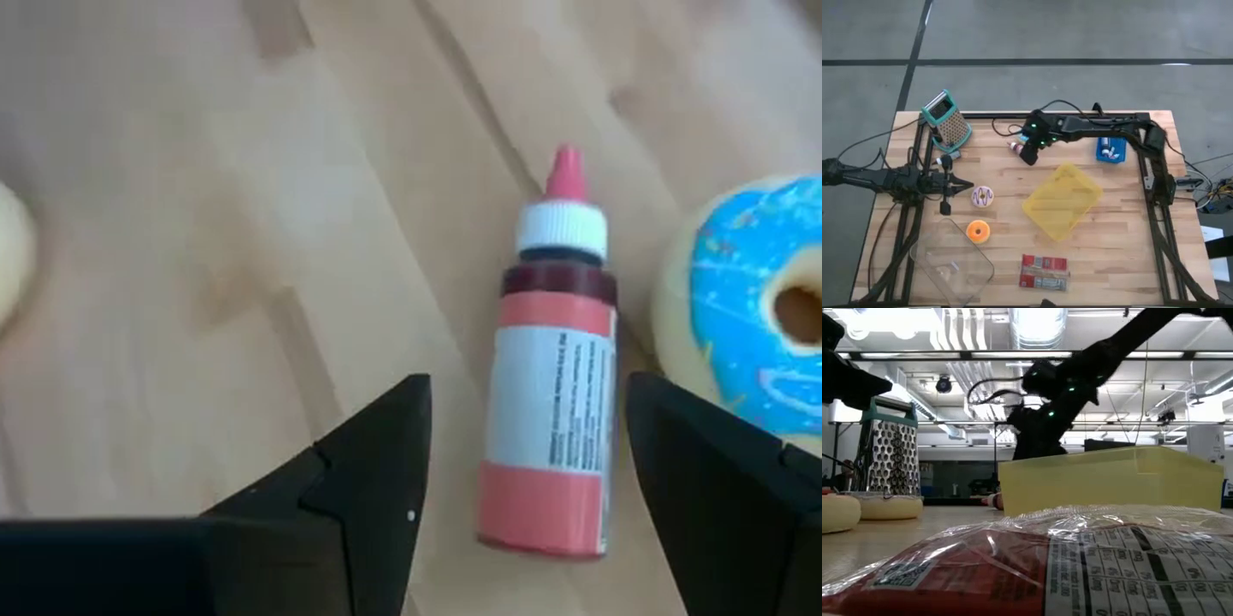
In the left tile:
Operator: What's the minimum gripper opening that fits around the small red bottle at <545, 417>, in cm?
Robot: Something like 3.2cm.
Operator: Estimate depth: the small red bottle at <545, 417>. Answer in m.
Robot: 0.143m from the camera.
